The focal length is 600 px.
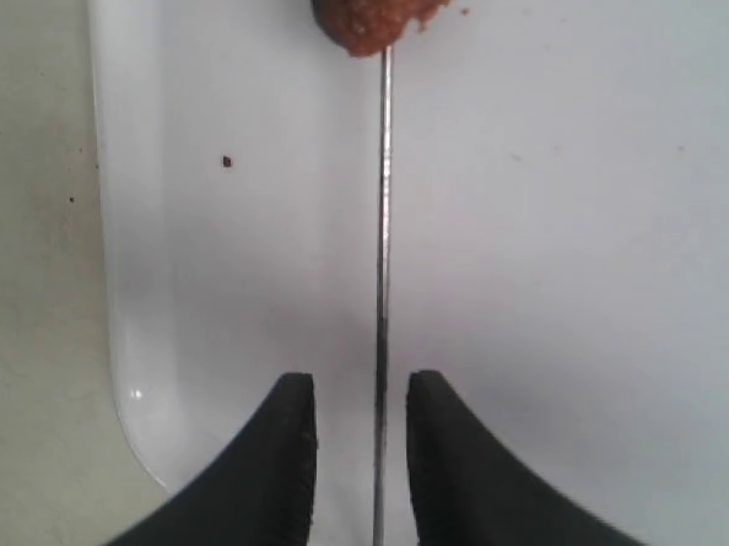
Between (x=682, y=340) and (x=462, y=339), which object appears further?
(x=462, y=339)

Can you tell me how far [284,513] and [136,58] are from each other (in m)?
0.127

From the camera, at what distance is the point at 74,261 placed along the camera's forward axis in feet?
0.651

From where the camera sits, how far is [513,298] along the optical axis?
0.401 feet

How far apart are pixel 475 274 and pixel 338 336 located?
0.129 ft

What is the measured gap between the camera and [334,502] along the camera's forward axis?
0.513 ft

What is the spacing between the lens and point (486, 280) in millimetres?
124

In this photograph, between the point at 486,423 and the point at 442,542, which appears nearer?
the point at 442,542

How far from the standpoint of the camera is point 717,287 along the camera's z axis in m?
0.104

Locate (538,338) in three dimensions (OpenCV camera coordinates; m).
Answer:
(0.034, 0.013, 0.121)

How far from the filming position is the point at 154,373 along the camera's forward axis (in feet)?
0.591

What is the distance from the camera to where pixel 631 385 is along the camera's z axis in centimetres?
11.4

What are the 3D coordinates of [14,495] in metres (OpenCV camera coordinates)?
(-0.143, 0.091, 0.251)

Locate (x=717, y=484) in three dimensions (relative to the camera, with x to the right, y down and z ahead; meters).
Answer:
(0.062, 0.037, 0.110)

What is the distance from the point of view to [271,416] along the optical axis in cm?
9.7

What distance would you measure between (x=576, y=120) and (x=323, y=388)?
3.39 inches

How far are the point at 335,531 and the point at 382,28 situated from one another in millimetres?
122

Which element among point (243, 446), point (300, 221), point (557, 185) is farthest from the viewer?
point (300, 221)

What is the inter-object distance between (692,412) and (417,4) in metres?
0.091

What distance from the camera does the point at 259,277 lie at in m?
0.156

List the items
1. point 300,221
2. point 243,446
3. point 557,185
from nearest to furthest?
point 243,446
point 557,185
point 300,221

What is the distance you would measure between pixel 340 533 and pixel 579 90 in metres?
0.120
